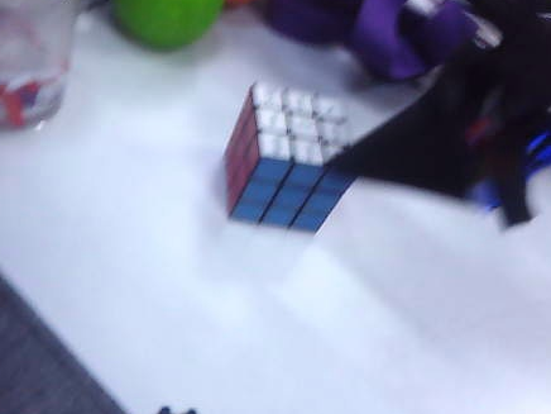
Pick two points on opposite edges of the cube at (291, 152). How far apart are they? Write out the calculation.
Physical size: about 7.7 cm
Edges: (277, 226), (303, 91)
Size in the image = sqrt((303 - 277)^2 + (226 - 91)^2) = 137 px
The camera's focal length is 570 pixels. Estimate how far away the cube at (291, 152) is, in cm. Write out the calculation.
Depth = focal length * physical size / size in the image = 570 * 7.7 / 137 = 32.0 cm
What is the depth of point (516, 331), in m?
0.342
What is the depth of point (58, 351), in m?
0.234
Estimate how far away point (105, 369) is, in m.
0.252
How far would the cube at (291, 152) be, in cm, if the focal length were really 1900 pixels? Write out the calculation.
Depth = focal length * physical size / size in the image = 1900 * 7.7 / 137 = 106.8 cm
